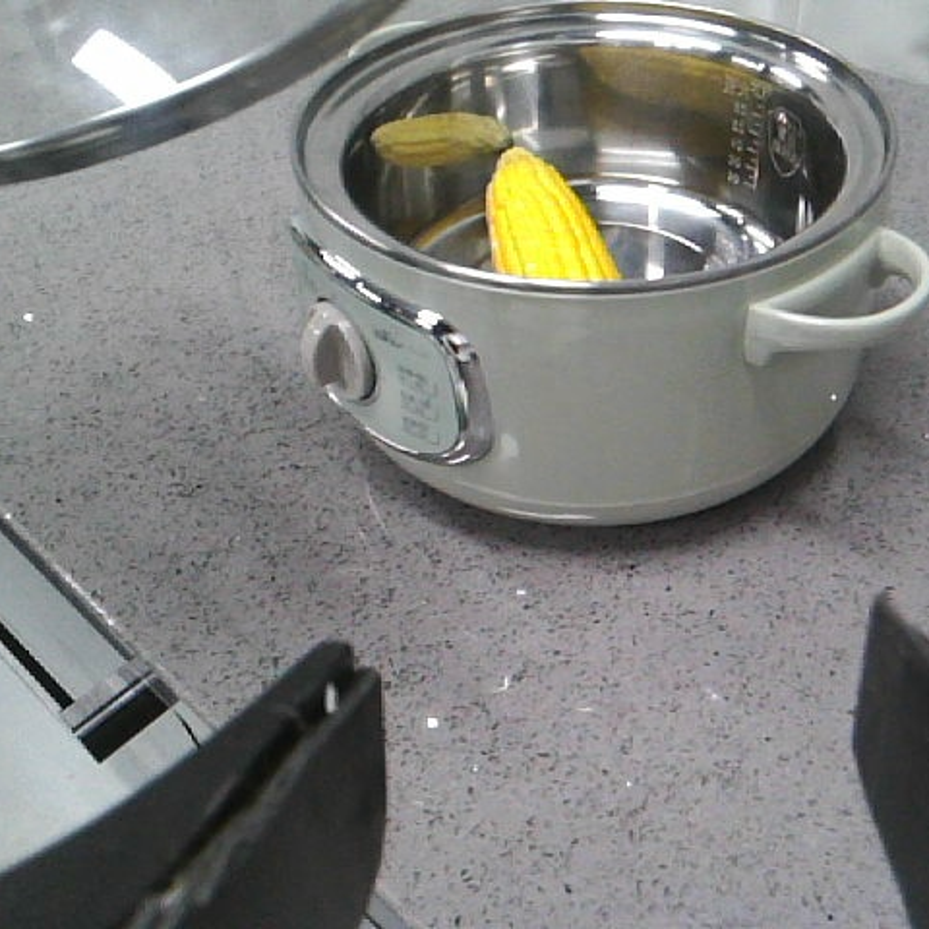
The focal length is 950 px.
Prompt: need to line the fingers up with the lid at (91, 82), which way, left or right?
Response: left

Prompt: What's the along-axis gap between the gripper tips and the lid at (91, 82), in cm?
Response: 16.2

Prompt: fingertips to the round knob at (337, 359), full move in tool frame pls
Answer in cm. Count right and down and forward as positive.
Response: (-10.1, 2.5, 24.5)

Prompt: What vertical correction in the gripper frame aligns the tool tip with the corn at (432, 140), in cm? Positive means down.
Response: -4.6

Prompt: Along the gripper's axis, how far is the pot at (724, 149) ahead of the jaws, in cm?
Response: 38.6

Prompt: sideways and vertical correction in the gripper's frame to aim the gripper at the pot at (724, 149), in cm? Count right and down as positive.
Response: (5.7, -4.1)

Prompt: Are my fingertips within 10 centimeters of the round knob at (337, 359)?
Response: no

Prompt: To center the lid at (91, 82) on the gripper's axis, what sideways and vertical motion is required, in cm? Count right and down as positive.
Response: (-13.2, -7.1)

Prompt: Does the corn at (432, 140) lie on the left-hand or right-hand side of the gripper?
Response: left

